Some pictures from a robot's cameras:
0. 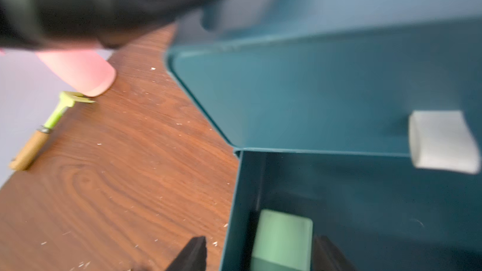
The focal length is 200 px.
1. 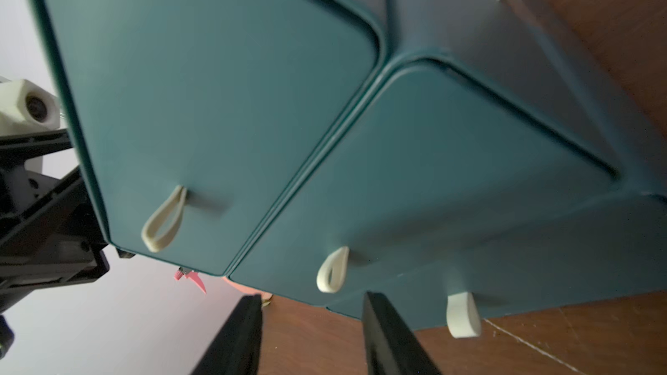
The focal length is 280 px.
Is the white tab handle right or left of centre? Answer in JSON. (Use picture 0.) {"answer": "right"}
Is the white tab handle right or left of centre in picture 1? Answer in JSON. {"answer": "left"}
